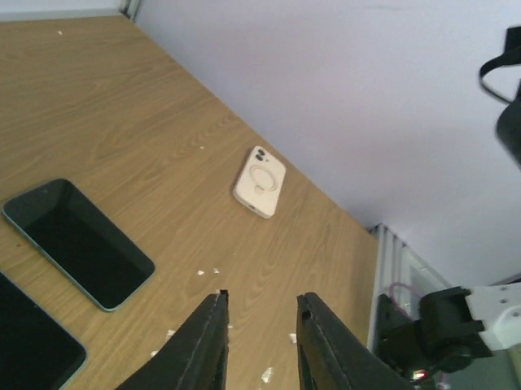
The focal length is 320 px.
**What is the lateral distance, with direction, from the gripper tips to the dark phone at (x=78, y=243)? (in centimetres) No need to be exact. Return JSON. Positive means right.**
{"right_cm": -18}

